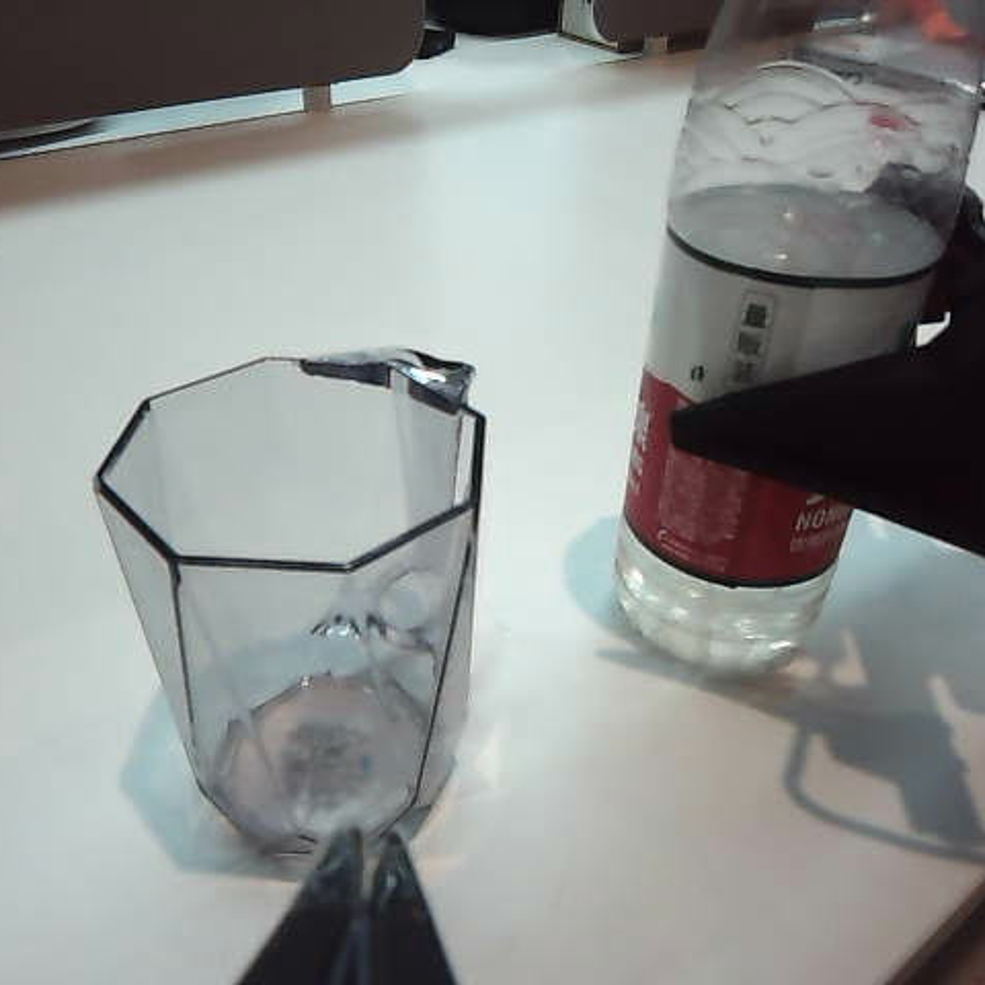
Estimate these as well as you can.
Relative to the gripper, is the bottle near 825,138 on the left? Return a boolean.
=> false
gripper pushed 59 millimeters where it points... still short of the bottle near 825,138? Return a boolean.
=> true
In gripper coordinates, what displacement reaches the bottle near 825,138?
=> right: 84 millimeters, up: 50 millimeters, forward: 143 millimeters
